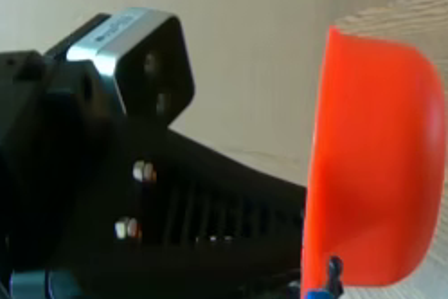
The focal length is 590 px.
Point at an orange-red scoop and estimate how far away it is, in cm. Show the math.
Position in the image: (382, 112)
Edges: (364, 285), (392, 41)
Apparent size = sqrt((392 - 364)^2 + (285 - 41)^2) = 246 px
True size: about 5.9 cm
Distance from the camera = focal length * true size / apparent size = 590 * 5.9 / 246 = 14.2 cm
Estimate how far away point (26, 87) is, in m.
0.148
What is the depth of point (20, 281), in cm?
13.6
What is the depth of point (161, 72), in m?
0.205
